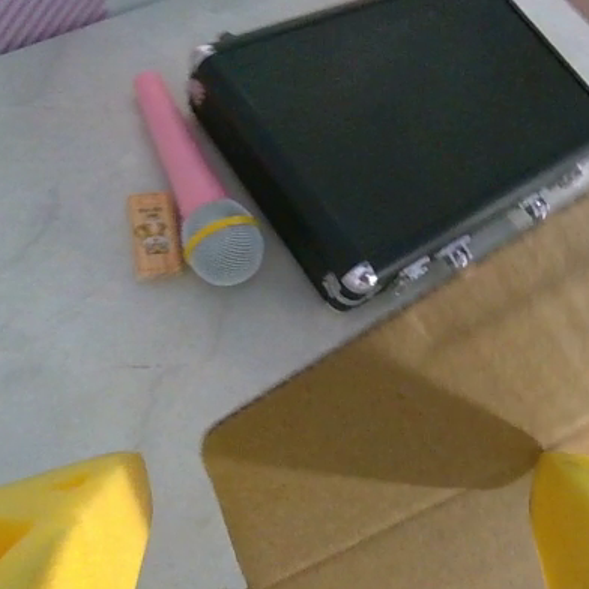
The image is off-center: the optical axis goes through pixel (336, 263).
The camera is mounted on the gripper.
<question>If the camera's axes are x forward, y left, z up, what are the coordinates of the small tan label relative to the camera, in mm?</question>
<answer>(393, 122, 26)</answer>
